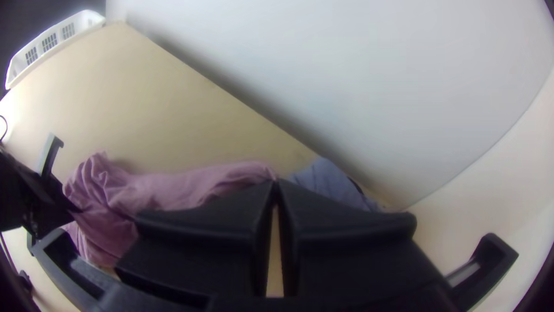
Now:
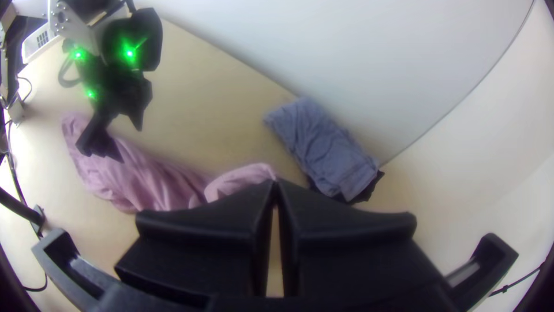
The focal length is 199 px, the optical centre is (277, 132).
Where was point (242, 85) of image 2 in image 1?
[243, 139]
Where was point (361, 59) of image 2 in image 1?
[393, 99]
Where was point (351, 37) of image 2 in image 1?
[384, 71]
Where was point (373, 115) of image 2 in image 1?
[398, 161]
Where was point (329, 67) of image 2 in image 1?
[354, 106]
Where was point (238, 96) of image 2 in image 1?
[238, 157]
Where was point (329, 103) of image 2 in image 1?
[349, 146]
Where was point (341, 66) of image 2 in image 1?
[369, 106]
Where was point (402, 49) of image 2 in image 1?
[442, 88]
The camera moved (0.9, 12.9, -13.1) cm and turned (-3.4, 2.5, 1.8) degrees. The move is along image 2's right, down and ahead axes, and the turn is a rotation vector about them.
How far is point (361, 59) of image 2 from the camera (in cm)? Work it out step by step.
Match in image 1: (393, 99)
Lens distortion: too large to triangulate
Estimated depth ≈ 64.7 cm
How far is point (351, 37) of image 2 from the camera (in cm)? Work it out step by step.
Match in image 1: (384, 71)
Lens distortion: too large to triangulate
Estimated depth ≈ 60.8 cm
